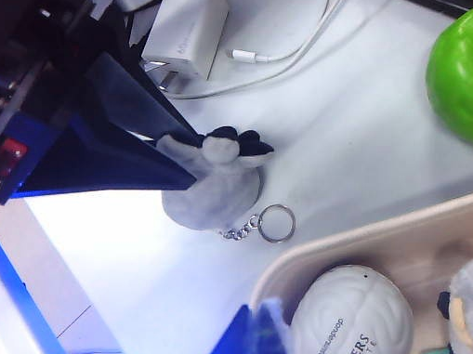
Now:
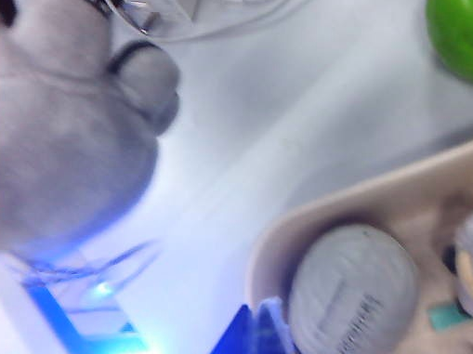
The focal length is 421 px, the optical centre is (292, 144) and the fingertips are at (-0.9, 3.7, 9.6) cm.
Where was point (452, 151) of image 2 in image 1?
[449, 202]
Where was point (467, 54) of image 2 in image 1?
[465, 119]
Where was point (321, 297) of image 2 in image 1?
[319, 335]
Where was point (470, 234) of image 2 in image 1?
[464, 282]
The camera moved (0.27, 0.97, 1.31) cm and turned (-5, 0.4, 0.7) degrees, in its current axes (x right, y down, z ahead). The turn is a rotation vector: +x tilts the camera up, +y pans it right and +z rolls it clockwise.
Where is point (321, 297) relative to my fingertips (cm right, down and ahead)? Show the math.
Match in image 1: (319, 335)
Lens distortion: too large to triangulate
Depth: about 19.3 cm
Right of the camera = (x - centre x) * depth / focal length = (321 - 292) * 19.3 / 421 = 1.3 cm
Down from the camera = (y - centre y) * depth / focal length = (297 - 144) * 19.3 / 421 = 7.0 cm
Offset = (right, down, depth) - fingertips = (1.3, 7.0, 19.3) - (-0.9, 3.7, 9.6) = (2.2, 3.3, 9.7) cm
Between the fingers? no
